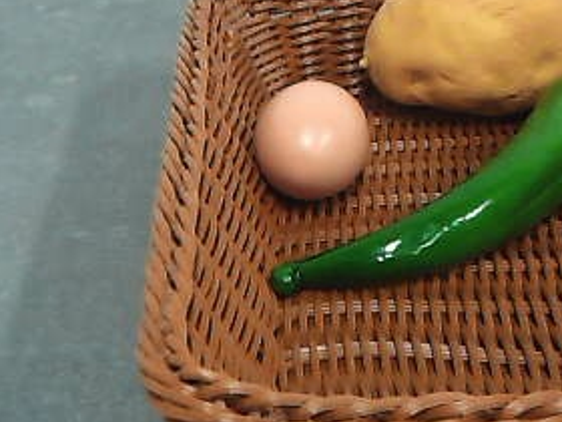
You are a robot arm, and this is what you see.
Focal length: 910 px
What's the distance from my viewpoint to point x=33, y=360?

12.0 inches.

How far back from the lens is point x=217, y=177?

Roughly 11.8 inches from the viewpoint.

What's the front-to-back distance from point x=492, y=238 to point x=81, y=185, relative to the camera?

Estimated 3.3 inches.

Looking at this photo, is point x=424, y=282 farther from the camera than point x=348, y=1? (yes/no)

no

